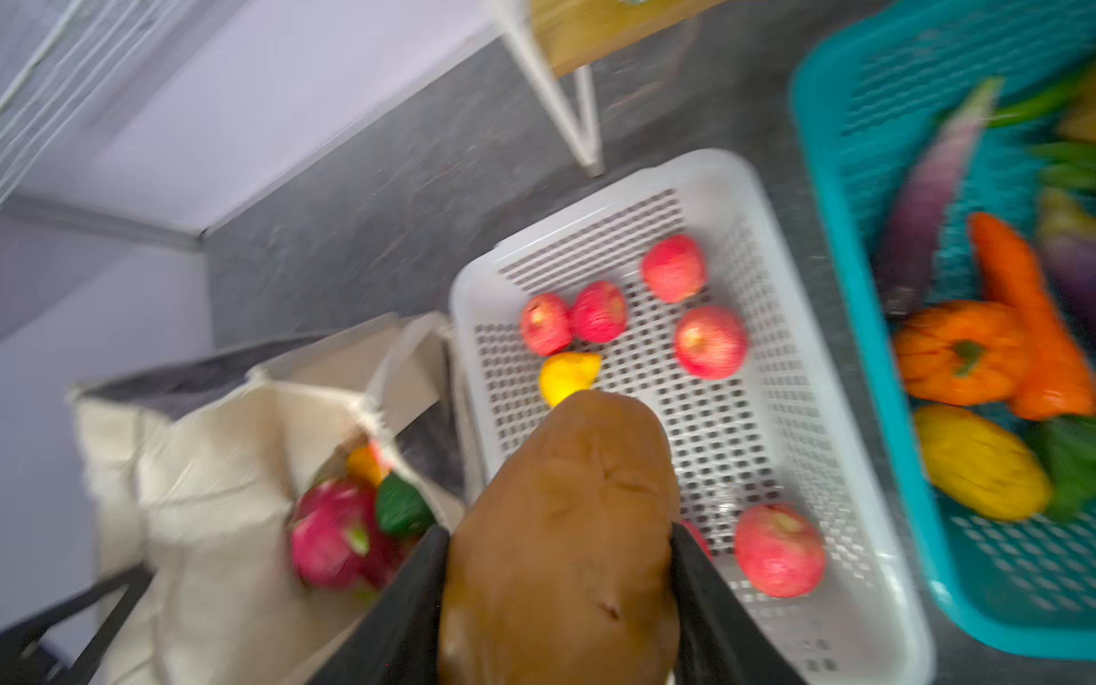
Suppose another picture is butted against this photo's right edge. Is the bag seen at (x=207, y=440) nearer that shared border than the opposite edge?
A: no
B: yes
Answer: A
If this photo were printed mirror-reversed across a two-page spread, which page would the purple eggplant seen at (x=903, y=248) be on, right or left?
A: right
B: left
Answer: B
